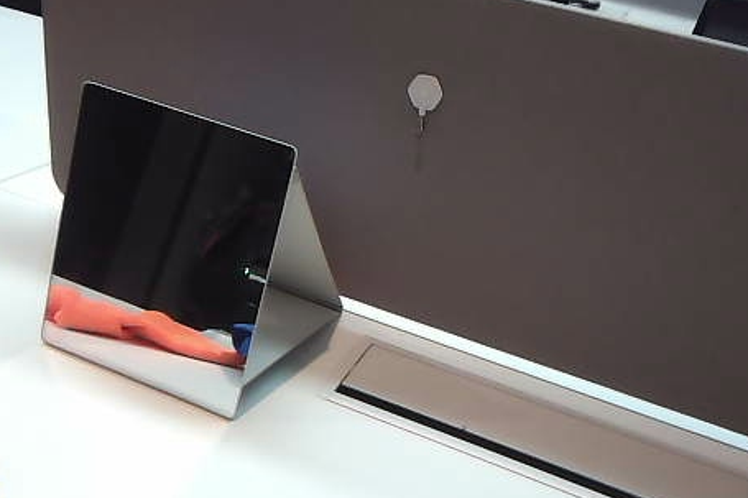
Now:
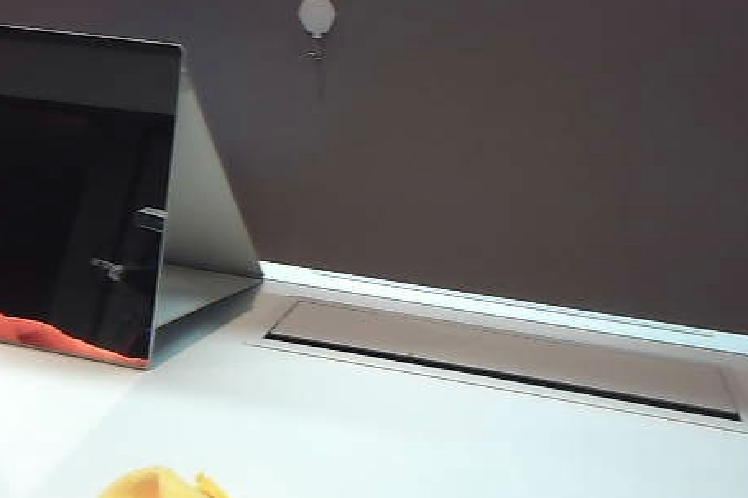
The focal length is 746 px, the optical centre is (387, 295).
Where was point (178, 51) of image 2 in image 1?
[292, 151]
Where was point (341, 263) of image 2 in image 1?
[414, 311]
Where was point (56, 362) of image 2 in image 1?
[158, 400]
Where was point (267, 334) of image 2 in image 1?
[339, 386]
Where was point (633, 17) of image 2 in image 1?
[732, 150]
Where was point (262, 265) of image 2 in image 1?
[342, 299]
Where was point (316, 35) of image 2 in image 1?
[422, 112]
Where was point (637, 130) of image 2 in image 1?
[716, 252]
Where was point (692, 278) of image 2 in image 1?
[745, 390]
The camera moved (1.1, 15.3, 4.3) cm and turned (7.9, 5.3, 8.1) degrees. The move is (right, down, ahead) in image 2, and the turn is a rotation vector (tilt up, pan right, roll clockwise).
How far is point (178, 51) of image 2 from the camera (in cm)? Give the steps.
Same point in image 1: (292, 151)
Lens distortion: small
Corrected for the turn = (292, 151) rotated by (-7.9, -5.3, -8.1) degrees = (211, 273)
Shift in y = 273 − 51 = 222 px
Pixels from centre = 273 − 295 = -22 px
Depth = (focal length × move down − pixels from centre × move ahead) / shift = (746 × 15.3 − (-22) × 4.3) / 222 = (11413.8 − (-94.6)) / 222 = 11508.4 / 222 = 51.8 cm
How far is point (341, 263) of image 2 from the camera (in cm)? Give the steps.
Same point in image 1: (414, 311)
Lens distortion: small
Corrected for the turn = (414, 311) rotated by (-7.9, -5.3, -8.1) degrees = (354, 416)
Shift in y = 416 − 263 = 153 px
Pixels from centre = 416 − 295 = 121 px
Depth = (focal length × move down − pixels from centre × move ahead) / shift = (746 × 15.3 − 121 × 4.3) / 153 = (11413.8 − 520.3) / 153 = 10893.5 / 153 = 71.2 cm
